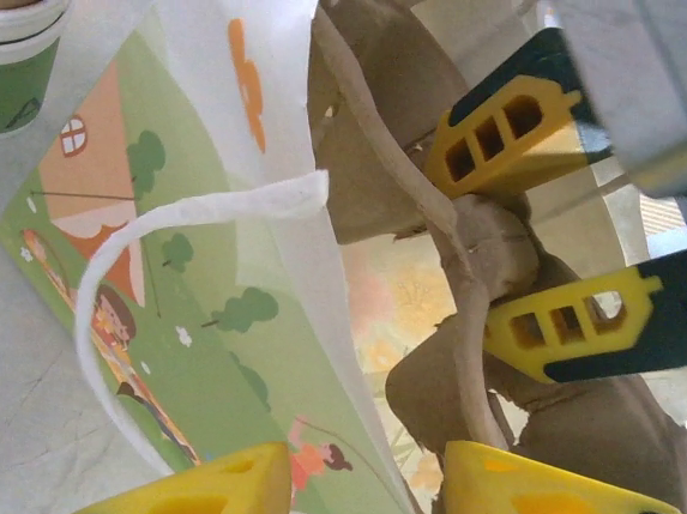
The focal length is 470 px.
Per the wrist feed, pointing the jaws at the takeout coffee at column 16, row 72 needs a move up.
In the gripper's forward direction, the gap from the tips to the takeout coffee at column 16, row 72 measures 0.16 m.
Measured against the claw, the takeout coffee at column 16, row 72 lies left.
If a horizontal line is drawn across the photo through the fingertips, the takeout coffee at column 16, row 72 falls above it.
